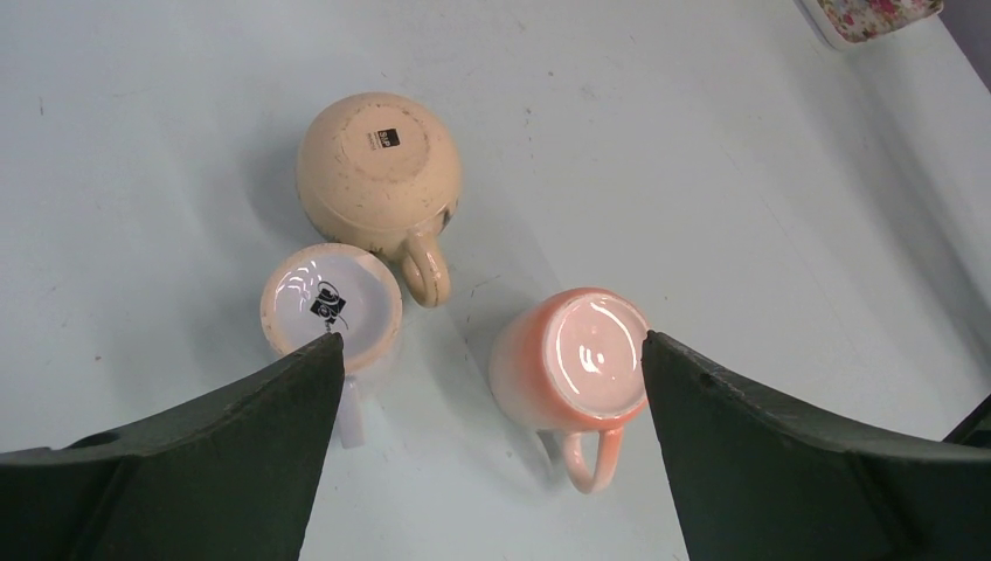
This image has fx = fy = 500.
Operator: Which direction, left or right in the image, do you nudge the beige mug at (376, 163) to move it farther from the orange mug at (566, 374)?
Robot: left
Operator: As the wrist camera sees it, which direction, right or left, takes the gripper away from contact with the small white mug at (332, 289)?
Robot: right
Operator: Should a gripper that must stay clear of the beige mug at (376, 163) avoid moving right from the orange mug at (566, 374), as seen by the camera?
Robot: no
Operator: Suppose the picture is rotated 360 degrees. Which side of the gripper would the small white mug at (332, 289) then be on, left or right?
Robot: left
